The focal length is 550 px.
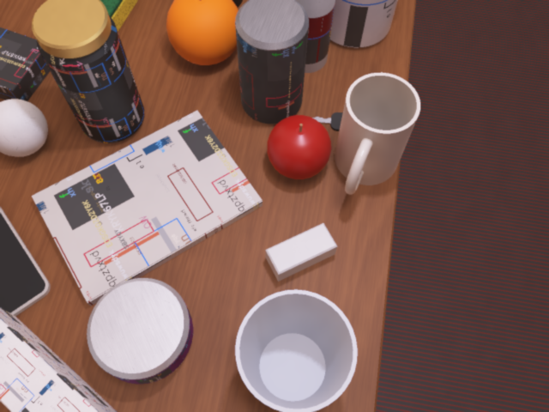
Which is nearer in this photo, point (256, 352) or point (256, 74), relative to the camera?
point (256, 352)

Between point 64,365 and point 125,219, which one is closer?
point 64,365

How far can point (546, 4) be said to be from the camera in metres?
1.628

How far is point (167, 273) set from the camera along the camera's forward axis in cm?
51.1

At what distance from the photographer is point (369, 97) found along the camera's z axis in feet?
1.718

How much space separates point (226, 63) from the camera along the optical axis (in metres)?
0.620

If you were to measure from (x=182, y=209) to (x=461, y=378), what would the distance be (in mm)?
874

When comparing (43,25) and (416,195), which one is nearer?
(43,25)

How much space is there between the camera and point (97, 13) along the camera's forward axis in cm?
45.8

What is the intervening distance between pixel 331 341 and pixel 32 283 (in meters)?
0.274

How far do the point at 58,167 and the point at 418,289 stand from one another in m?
0.905

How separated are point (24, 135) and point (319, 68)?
31.5 cm

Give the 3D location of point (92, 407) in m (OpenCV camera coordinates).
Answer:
(-0.125, 0.138, 0.375)

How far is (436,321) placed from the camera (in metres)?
1.212

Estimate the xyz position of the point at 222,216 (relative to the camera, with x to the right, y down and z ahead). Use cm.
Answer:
(-5.0, 1.0, 52.4)

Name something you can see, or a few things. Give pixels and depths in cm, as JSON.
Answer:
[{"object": "block", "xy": [300, 251], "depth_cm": 49.7}, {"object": "mug", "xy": [378, 112], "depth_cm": 54.4}, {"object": "can", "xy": [271, 57], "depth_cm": 48.6}]

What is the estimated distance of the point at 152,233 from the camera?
0.516 metres

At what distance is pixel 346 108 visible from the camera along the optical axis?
19.05 inches
